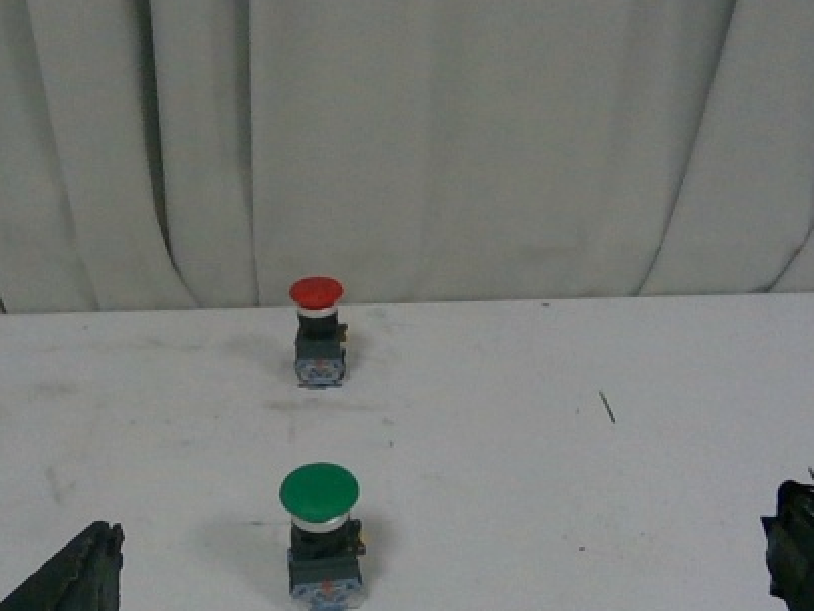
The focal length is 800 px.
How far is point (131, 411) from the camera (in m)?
0.577
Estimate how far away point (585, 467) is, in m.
0.510
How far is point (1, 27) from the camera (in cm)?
56.2
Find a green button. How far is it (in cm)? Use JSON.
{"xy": [320, 491], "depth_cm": 38.0}
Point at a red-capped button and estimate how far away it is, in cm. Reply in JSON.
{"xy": [312, 294], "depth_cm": 56.8}
